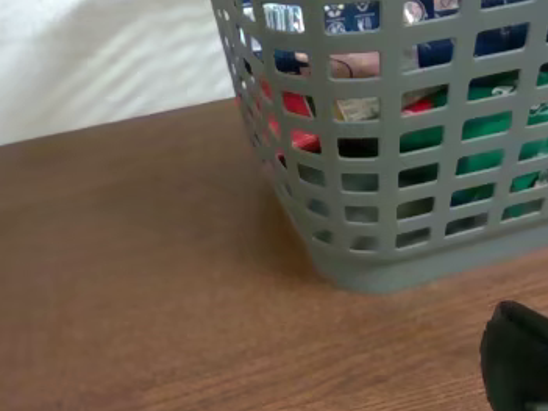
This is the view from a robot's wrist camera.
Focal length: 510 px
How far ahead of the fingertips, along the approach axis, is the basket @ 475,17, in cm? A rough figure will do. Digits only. 15
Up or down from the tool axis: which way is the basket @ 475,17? up
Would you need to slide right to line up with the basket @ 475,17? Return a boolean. True
